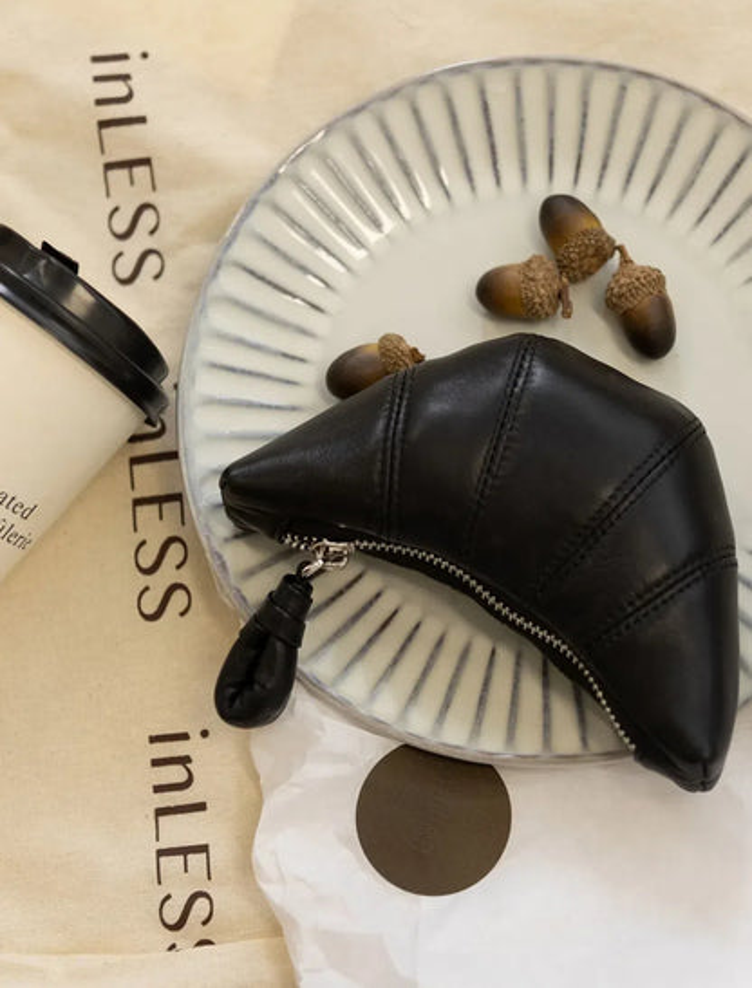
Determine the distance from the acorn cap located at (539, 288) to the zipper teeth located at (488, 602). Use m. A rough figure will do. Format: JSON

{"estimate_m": 0.09}

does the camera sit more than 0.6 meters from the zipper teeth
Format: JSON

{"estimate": false}

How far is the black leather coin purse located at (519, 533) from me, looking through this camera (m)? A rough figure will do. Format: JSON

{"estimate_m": 0.40}

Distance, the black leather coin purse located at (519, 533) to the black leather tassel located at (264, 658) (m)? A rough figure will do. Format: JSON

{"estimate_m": 0.07}

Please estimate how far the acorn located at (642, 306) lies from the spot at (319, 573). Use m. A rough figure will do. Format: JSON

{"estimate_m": 0.11}

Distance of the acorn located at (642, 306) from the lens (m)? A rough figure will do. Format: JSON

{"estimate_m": 0.44}

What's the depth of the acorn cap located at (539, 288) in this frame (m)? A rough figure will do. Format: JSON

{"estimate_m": 0.44}

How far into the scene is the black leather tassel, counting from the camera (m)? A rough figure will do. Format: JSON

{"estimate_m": 0.42}

